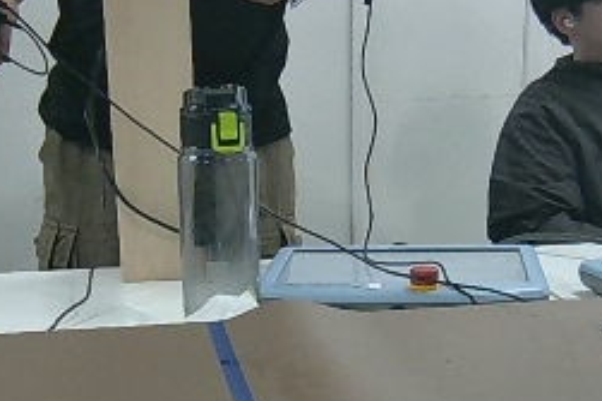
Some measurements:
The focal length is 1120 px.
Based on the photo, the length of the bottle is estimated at 0.173 m.
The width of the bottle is 0.064 m.
